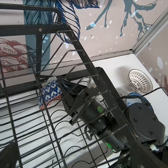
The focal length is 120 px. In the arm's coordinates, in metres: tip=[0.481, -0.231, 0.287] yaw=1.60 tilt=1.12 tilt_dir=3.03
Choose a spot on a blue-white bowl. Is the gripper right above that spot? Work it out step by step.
Blue-white bowl: pixel (50, 94)
Where the gripper would land: (44, 164)
Gap right in the picture ≈ -0.012 m (measured parallel to the ground, though from here the point appears right of the landing spot)
Gap up in the picture ≈ 0.128 m
Picture right, in the arm's axes = (cos(yaw), sin(yaw)) = (cos(1.60), sin(1.60)) = (-0.029, 1.000)
Picture up, in the arm's axes = (-sin(yaw), cos(yaw)) = (-1.000, -0.029)
Move = gap right · picture right + gap up · picture up = -0.012 · (-0.029, 1.000) + 0.128 · (-1.000, -0.029) = (-0.128, -0.016) m
Goal = tip + move = (0.481, -0.231) + (-0.128, -0.016) = (0.353, -0.247) m
Distance to move = √((-0.128)² + (-0.016)²) = 0.129 m
Lined up (within 0.02 m)? 0.129 ≥ 0.02, so no
